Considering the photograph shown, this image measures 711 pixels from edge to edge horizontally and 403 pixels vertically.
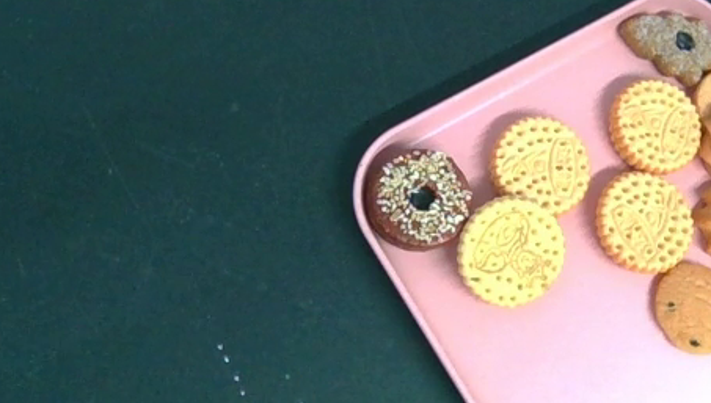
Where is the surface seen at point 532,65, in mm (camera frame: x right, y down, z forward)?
(84, -64, 312)

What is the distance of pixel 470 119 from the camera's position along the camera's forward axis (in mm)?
311

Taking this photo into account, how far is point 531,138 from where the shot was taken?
0.30m

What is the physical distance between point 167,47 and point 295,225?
9.6cm

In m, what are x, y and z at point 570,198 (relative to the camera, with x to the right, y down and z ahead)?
(0.096, -0.001, 0.295)

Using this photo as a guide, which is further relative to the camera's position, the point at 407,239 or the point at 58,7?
the point at 58,7

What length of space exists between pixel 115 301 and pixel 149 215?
0.04 m

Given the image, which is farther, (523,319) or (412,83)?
(412,83)

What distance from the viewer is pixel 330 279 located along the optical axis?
0.29m

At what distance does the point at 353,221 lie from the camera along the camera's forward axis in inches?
11.79

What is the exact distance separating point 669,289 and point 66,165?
10.36 inches

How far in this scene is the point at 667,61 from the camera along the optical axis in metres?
0.32

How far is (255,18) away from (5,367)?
0.17m

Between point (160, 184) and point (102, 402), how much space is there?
0.282ft

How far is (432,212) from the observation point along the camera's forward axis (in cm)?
28.4

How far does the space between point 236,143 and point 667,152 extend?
197mm

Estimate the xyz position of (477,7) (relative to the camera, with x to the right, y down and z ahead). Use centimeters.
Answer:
(6.0, -9.6, 32.7)

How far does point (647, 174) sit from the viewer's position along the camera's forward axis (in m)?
0.30

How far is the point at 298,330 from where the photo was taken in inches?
11.35

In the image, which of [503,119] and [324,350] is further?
[503,119]

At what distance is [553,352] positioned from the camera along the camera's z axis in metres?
0.29
